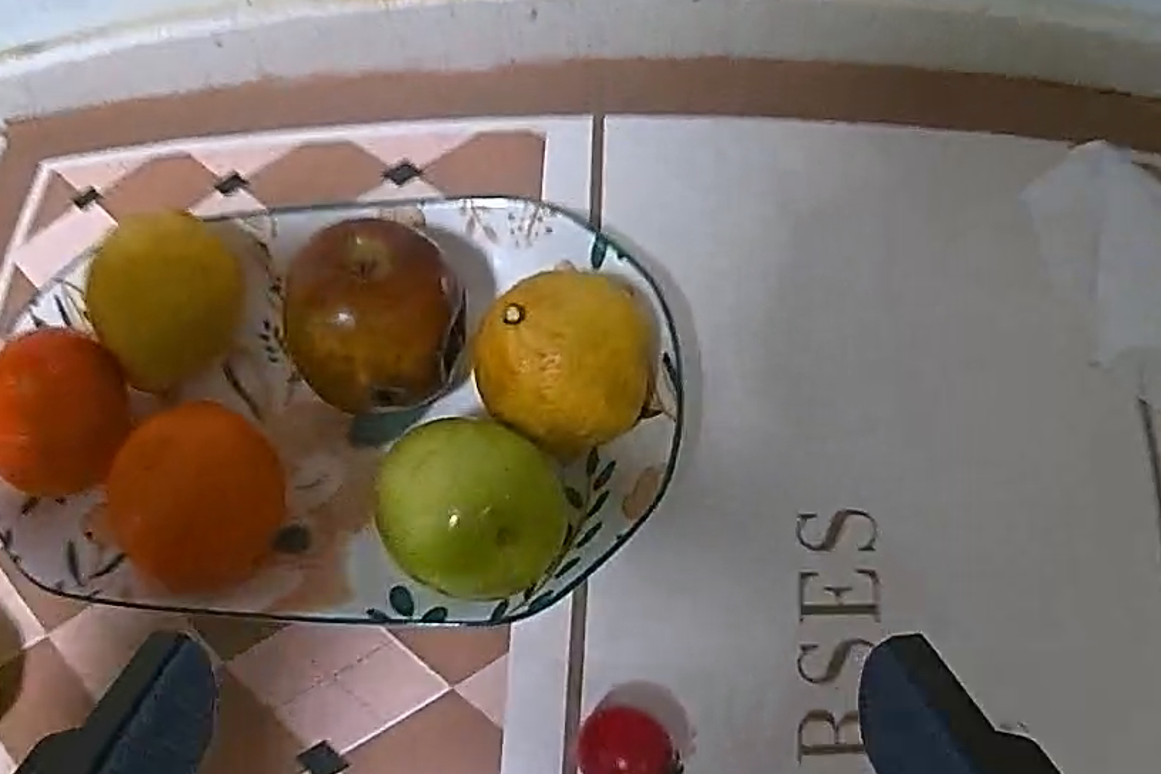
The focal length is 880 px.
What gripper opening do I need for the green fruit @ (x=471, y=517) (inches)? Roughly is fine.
2 in

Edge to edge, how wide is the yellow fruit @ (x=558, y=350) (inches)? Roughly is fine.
2 in

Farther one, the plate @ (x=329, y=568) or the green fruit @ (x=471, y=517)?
the plate

